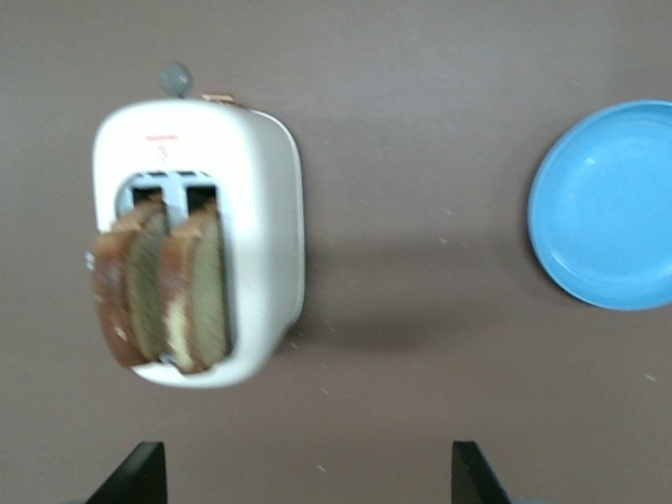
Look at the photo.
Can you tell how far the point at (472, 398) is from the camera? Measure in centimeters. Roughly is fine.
53 cm.
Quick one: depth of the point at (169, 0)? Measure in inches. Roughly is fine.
19 in.
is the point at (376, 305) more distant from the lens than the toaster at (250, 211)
Yes.
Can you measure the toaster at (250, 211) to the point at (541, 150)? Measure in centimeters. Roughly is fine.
30 cm.
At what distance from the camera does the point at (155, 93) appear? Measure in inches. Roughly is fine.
20 in.
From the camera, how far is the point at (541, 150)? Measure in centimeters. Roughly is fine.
48 cm.
